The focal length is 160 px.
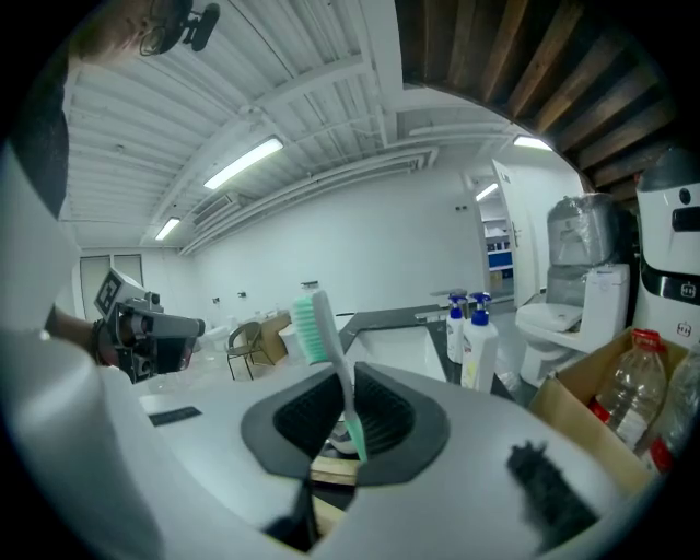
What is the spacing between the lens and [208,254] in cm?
346.4

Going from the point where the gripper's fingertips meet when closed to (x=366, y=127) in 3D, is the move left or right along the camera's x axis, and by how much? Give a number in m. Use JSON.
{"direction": "right", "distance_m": 0.211}

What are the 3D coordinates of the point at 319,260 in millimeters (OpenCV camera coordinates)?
(-524, -313, 2755)

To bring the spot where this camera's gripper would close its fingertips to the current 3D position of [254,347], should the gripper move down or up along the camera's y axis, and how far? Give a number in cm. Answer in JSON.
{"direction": "down", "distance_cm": 82.9}

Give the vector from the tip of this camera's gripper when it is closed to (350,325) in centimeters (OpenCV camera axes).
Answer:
(0.5, 18.1, 71.2)

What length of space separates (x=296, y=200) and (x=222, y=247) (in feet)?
7.51

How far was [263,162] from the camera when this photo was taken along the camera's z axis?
1.91m

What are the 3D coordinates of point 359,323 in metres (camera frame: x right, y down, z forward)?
(0.044, 0.228, 0.839)

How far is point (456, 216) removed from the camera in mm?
2191

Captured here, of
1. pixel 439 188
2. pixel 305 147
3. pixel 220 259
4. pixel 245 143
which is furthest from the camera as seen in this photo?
pixel 220 259

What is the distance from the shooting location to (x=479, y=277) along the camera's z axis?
2186mm

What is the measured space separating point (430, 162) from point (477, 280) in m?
1.95

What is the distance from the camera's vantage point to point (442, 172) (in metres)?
2.17

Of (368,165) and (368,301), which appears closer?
(368,165)

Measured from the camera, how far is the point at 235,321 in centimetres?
314.0

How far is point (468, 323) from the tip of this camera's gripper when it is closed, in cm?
28.0

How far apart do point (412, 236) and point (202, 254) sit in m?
5.05

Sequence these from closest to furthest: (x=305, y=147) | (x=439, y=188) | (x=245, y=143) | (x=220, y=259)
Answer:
(x=245, y=143)
(x=305, y=147)
(x=439, y=188)
(x=220, y=259)

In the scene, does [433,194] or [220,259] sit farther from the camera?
[220,259]

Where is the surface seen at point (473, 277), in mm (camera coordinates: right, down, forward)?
(1888, -32, 2212)

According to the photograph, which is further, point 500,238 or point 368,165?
point 500,238

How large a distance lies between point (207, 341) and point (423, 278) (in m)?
4.45

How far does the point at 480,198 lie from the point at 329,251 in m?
2.76

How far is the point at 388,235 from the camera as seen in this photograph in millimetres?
2463

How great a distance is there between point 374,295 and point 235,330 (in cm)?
218.9

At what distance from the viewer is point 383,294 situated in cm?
256.9

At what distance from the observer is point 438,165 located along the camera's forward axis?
216.7 centimetres
